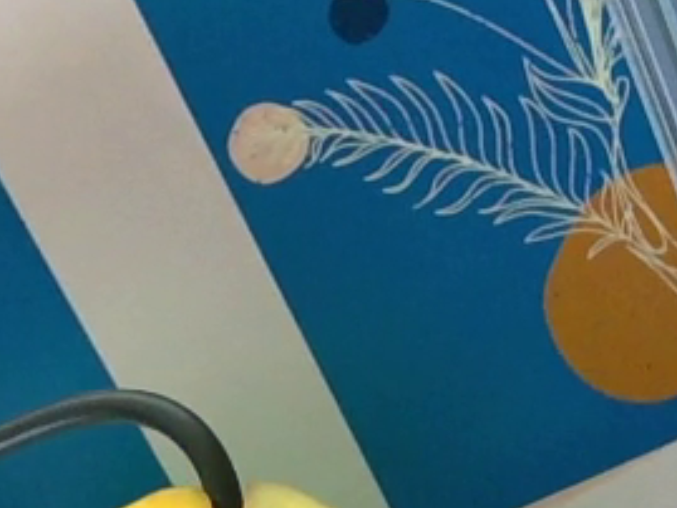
Input: What's the depth to point (59, 232)?
Output: It's roughly 603 millimeters from the lens.
Input: is the camera less than 840 millimeters away from point (139, 129)
Output: yep
Input: what is distance of point (190, 373) to the camera
Output: Close to 644 millimeters.
